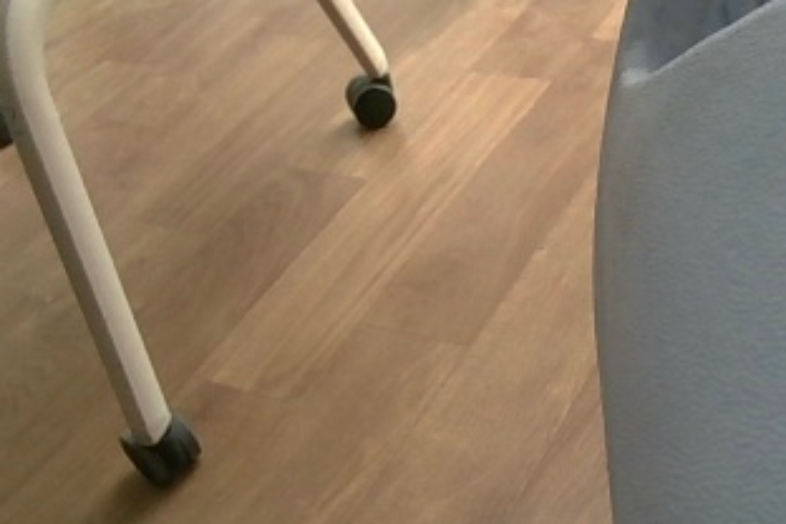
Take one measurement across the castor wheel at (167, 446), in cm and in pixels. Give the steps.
Physical span ≈ 4.4 cm
Edges: (139, 468), (188, 431)
Span in pixels = √((188 − 139)² + (468 − 431)²) = 61 px
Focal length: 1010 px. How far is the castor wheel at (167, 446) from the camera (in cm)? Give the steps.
Depth = focal length × physical span / span in pixels = 1010 × 4.4 / 61 = 72.9 cm
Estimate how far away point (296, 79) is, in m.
1.25
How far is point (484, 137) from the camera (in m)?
1.09
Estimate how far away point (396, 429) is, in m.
0.79
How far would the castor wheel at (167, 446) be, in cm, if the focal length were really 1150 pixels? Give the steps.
Depth = focal length × physical span / span in pixels = 1150 × 4.4 / 61 = 83.0 cm
